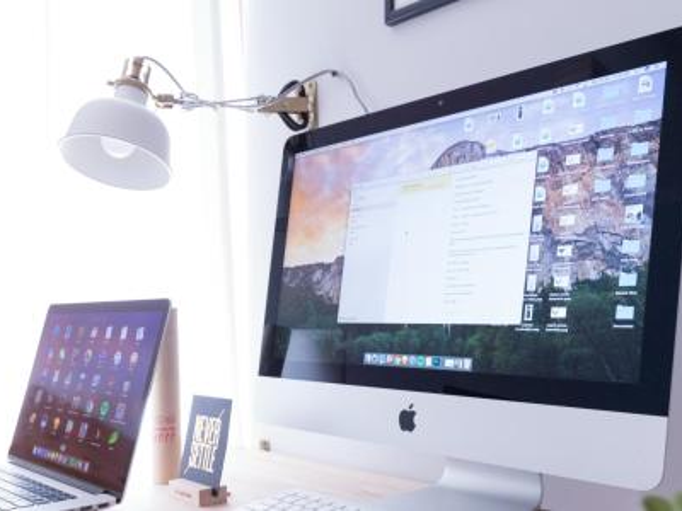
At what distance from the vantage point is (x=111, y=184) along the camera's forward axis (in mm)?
1195

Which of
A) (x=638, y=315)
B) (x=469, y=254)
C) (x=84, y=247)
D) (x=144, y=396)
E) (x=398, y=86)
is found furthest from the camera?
(x=84, y=247)

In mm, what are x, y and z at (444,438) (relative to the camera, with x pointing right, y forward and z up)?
(105, 754, -187)

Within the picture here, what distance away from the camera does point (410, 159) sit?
0.87 meters

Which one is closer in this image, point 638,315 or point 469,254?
point 638,315

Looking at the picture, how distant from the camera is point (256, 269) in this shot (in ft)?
4.82

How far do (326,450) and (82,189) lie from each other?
0.68 metres

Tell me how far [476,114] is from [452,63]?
1.02 feet

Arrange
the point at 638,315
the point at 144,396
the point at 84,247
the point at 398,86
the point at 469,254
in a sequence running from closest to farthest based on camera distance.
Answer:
1. the point at 638,315
2. the point at 469,254
3. the point at 144,396
4. the point at 398,86
5. the point at 84,247

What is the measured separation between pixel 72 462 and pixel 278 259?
15.8 inches

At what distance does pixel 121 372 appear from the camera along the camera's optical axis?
1027mm

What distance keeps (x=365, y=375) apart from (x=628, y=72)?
0.42 m

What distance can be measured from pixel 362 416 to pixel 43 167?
871 mm

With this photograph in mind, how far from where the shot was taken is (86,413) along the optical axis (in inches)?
41.2

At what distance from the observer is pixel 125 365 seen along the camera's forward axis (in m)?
1.03

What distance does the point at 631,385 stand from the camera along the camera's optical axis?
63 cm

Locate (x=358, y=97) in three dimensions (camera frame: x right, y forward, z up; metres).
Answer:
(0.03, 1.26, 0.27)

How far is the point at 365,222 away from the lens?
2.98 ft

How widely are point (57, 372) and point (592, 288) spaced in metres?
0.85

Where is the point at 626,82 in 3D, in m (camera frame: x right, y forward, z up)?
(0.26, 0.69, 0.16)

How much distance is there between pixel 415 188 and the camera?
86 centimetres

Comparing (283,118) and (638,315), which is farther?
(283,118)
